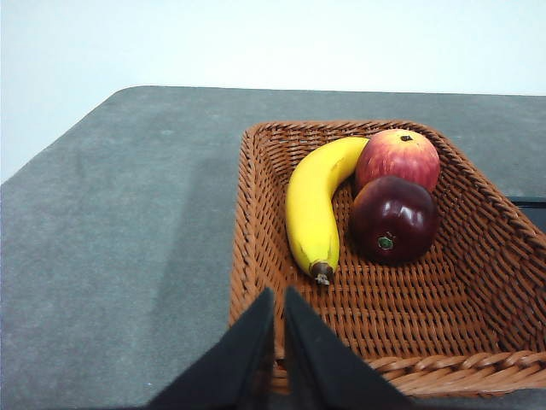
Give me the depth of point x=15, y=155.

Around 29.6 inches.

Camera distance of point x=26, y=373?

Around 8.8 inches.

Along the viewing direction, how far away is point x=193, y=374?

Around 3.0 inches.

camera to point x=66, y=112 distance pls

Around 28.3 inches.

